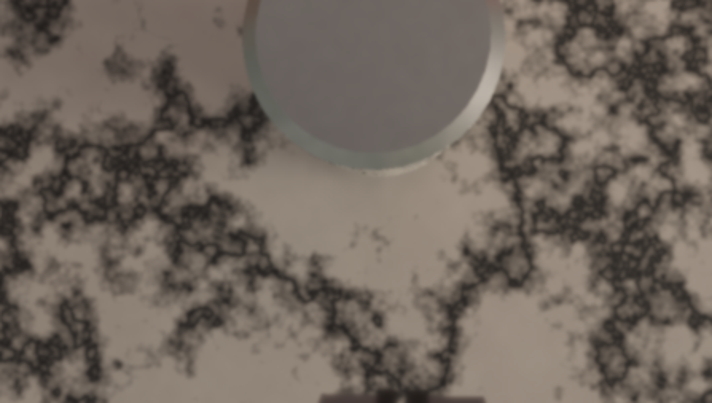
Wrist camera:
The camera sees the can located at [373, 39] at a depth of 8.3 inches.
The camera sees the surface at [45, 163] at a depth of 13.3 inches.
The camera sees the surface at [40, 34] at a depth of 13.3 inches.
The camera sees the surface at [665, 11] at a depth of 12.9 inches.
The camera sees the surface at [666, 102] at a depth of 12.9 inches.
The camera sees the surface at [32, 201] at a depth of 13.4 inches.
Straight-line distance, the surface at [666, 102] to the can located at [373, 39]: 6.5 inches.
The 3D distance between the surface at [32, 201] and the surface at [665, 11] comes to 10.1 inches.
